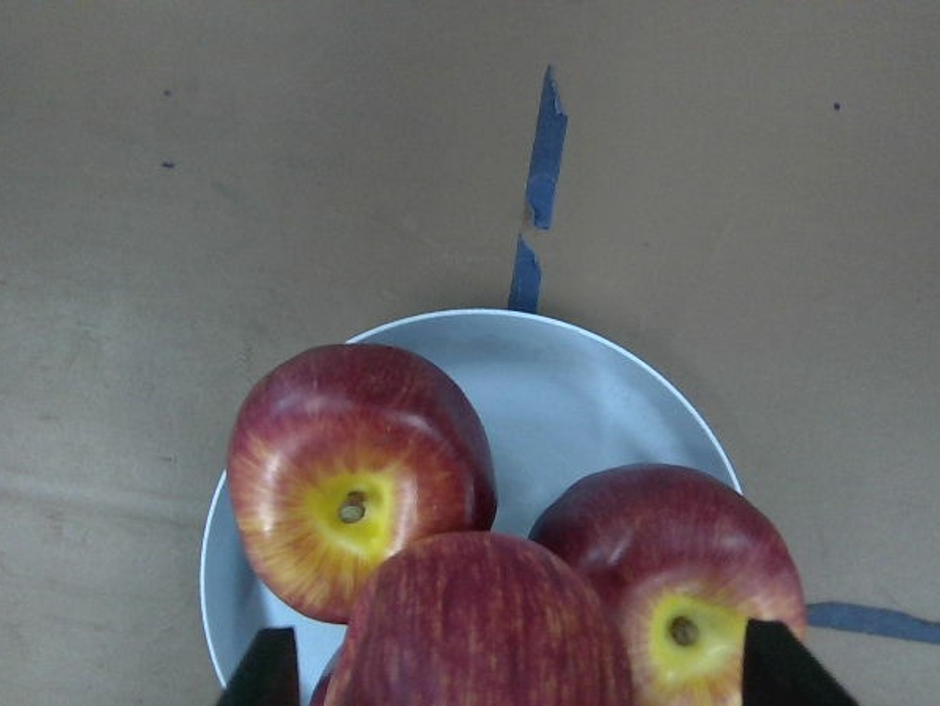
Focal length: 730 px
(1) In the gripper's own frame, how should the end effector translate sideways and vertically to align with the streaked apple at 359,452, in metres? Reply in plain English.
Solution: To center the streaked apple at 359,452 on the tool axis, the gripper moves 0.038 meters to the left and 0.038 meters up.
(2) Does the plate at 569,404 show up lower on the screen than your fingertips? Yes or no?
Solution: No.
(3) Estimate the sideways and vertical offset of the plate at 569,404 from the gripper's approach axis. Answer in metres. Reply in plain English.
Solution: To line the gripper up with the plate at 569,404 in its own frame, it should move 0.023 meters to the right and 0.041 meters up.
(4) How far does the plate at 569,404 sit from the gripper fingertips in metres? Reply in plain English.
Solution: The gap between the jaw tips and the plate is about 0.096 meters.
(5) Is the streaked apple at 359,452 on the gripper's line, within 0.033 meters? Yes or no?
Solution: no
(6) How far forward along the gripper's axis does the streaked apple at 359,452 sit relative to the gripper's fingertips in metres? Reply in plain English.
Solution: Only counting the approach direction, the streaked apple at 359,452 is forward of the fingertip plane by 0.023 meters.
